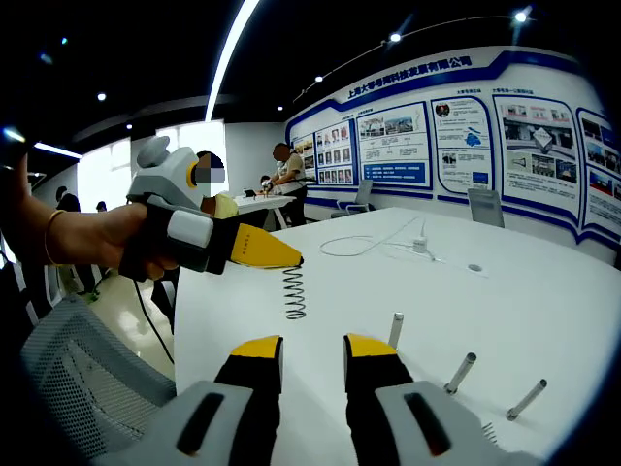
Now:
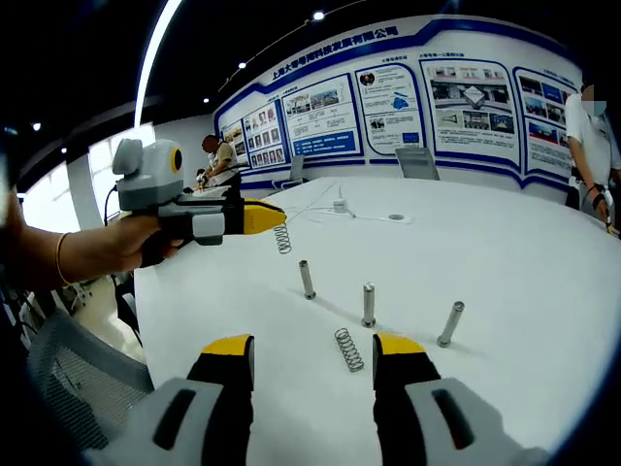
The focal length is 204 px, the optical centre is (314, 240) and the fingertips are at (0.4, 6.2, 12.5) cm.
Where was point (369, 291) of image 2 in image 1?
[472, 362]
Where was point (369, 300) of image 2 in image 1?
[467, 370]
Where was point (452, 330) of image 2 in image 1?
[526, 405]
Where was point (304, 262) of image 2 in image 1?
[400, 315]
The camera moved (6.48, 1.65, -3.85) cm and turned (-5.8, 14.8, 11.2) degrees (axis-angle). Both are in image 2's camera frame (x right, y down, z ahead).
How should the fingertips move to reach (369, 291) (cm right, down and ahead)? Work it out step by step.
Same point in image 1: (472, 362)
Lens distortion: too large to triangulate
Depth by eye ≈ 19.7 cm
Right of the camera ≈ 5.6 cm
Down from the camera ≈ 5.2 cm
From the fingertips = (right, down, depth) - fingertips = (5.6, 5.2, 19.7) - (0.4, 6.2, 12.5) = (5.2, -1.0, 7.2) cm
Between the fingers? no
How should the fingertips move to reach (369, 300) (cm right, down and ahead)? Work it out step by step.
Same point in image 1: (467, 370)
Lens distortion: too large to triangulate
Depth by eye ≈ 20.2 cm
Right of the camera ≈ 5.7 cm
Down from the camera ≈ 6.3 cm
From the fingertips = (right, down, depth) - fingertips = (5.7, 6.3, 20.2) - (0.4, 6.2, 12.5) = (5.3, 0.1, 7.7) cm
Between the fingers? no
